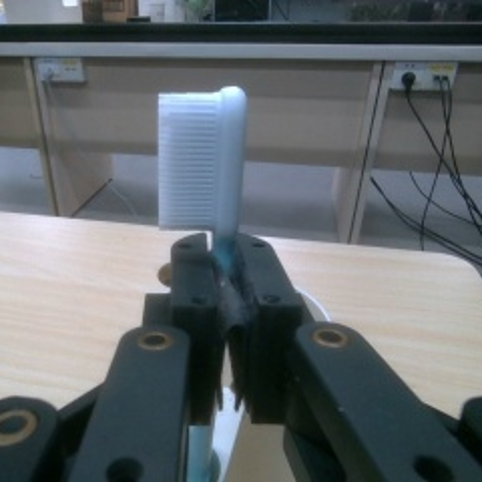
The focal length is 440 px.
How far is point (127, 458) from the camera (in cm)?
4.9
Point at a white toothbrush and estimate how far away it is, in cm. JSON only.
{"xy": [201, 163], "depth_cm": 9.3}
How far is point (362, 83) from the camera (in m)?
1.352
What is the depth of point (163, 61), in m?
1.453
